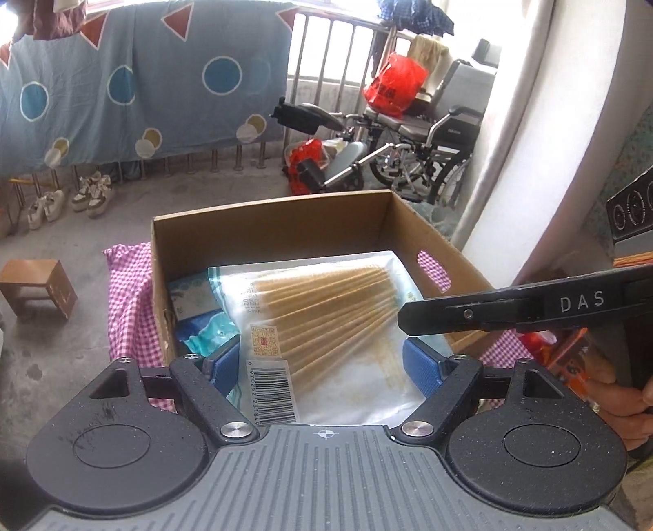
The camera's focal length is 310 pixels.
Operator: Let me know the depth of the wheelchair seen at <428, 138>. Report lengths in millimetres. A rough figure will do.
Robot: 1084 millimetres.
Operator: what depth is the open cardboard box seen at <277, 221> at
Report lengths in millimetres. A rough figure will do.
Robot: 403 millimetres.
Operator: i need the depth for pixel <453, 214>
Report lengths in millimetres. A rough figure will do.
Robot: 1261 millimetres.
Operator: What's the camera's distance to pixel <259, 49>? Report lengths in millimetres. A rough figure will do.
Robot: 1204 millimetres.
Operator: What's the range from the camera to pixel <94, 108>? Report lengths in millimetres. A rough figure will do.
Robot: 1002 millimetres.
Operator: Roughly how far is the wheelchair seen at <428, 138> from pixel <94, 108> in the actual scene? Report lengths in millimetres. A rough figure will do.
Robot: 1547 millimetres.
Operator: How far does pixel <225, 462> lie from the point of view of this shot? Report lengths in millimetres. A rough figure will do.
Robot: 45 millimetres.
